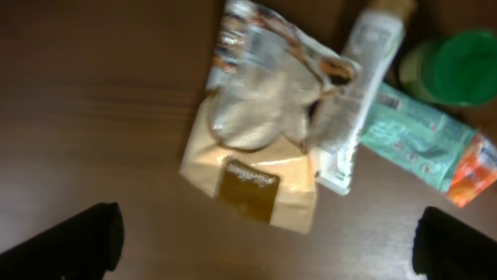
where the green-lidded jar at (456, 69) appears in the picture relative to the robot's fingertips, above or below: above
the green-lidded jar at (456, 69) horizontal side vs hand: right
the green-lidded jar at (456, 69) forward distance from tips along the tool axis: 18.4 cm
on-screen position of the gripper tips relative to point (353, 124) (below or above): below
